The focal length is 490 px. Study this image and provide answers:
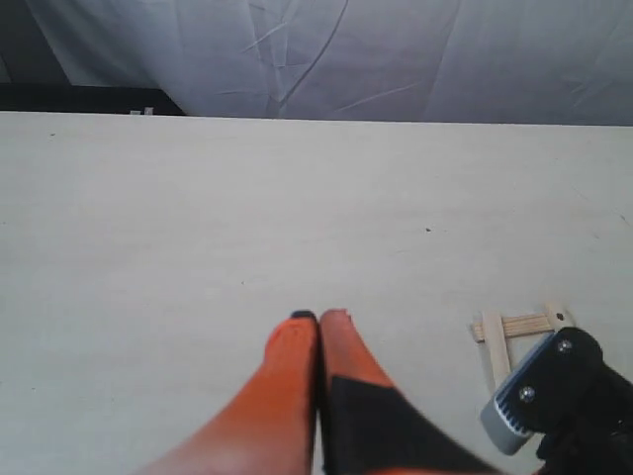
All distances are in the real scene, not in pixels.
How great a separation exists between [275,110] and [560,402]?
684 mm

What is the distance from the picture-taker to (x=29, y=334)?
17.14 inches

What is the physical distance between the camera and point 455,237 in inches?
22.43

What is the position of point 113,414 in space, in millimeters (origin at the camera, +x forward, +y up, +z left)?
(401, -162, 165)

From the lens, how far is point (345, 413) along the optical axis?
2.93 inches

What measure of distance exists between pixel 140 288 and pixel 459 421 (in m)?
0.319

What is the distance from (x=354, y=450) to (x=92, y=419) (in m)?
0.403

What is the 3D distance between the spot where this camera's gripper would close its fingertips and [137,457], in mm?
336

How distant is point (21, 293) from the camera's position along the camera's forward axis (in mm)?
459

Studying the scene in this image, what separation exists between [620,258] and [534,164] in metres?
0.164

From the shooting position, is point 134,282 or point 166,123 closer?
point 134,282

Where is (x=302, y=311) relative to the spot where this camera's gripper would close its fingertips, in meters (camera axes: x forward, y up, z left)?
(0.361, -0.062, 0.015)

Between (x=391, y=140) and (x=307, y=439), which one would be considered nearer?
(x=307, y=439)

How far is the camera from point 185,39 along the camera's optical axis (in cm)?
73.4

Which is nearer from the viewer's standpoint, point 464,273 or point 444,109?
point 464,273

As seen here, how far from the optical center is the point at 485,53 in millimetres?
767

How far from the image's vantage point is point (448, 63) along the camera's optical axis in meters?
0.779

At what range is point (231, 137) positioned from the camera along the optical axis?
2.087 ft

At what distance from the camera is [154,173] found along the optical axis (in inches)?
22.73

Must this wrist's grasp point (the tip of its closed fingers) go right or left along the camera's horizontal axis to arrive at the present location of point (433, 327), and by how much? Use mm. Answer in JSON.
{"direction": "right", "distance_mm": 117}

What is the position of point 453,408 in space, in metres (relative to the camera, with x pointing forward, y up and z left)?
(0.438, -0.172, -0.123)

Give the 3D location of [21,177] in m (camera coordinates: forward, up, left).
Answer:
(0.549, 0.043, 0.328)

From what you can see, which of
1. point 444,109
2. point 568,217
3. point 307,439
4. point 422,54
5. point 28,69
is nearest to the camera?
point 307,439

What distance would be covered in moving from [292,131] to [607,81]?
557 mm

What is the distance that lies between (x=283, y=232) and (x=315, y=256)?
47 millimetres

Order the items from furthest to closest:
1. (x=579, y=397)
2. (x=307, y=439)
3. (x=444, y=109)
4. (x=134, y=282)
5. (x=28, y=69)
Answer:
(x=28, y=69)
(x=444, y=109)
(x=134, y=282)
(x=579, y=397)
(x=307, y=439)

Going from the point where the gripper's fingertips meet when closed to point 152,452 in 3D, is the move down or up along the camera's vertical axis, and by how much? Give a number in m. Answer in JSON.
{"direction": "down", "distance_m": 0.154}
